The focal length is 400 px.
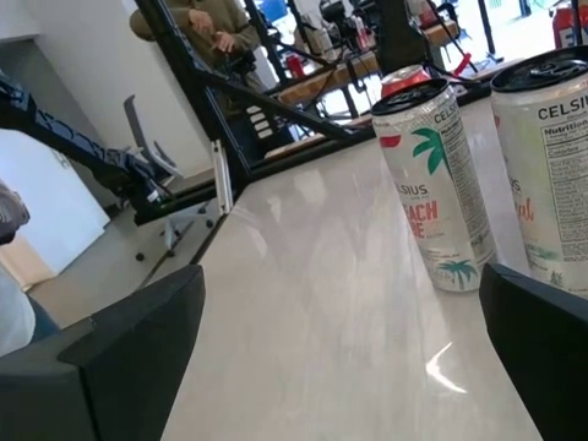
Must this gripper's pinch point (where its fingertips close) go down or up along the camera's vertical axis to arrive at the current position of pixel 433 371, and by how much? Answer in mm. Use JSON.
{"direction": "down", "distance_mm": 88}

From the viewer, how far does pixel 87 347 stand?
6.5 centimetres

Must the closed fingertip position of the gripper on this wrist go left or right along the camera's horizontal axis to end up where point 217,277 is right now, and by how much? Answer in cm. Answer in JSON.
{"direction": "left", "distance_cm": 11.9}

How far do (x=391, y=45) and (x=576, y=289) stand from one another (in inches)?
19.14

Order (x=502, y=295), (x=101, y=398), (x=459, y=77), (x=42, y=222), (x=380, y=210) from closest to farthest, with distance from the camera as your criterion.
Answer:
(x=101, y=398)
(x=502, y=295)
(x=380, y=210)
(x=459, y=77)
(x=42, y=222)

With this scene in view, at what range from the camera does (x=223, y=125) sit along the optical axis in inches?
30.81

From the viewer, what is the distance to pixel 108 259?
10.550 ft

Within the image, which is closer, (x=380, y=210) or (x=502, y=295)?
(x=502, y=295)

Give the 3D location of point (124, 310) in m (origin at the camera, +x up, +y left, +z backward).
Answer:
(-0.018, 0.033, -0.079)

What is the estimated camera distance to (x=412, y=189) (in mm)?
281

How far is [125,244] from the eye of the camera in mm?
3368

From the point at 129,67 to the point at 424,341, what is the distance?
13.250 feet

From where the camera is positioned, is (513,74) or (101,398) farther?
(513,74)

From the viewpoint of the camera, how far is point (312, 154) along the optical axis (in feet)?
2.58

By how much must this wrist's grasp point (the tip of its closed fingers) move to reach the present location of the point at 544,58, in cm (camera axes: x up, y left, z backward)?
(10.9, -12.4, -10.6)

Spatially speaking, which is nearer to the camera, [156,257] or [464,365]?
[464,365]

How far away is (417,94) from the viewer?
0.26 m

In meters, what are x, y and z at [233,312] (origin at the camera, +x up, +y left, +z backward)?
(-0.105, 0.068, -0.456)

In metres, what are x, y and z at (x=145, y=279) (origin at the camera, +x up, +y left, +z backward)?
(-0.380, 0.947, -2.585)

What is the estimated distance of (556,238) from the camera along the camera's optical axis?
0.766ft

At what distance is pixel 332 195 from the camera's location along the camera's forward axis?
23.95 inches

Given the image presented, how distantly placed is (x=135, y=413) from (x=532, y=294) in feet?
0.27

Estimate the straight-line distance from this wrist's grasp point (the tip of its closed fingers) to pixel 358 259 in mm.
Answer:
333

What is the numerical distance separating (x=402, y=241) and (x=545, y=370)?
35.3 cm

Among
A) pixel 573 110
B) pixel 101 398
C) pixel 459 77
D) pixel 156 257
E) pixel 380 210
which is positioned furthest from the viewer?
pixel 156 257

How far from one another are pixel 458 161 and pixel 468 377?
14.6 cm

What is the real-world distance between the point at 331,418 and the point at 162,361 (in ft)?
0.76
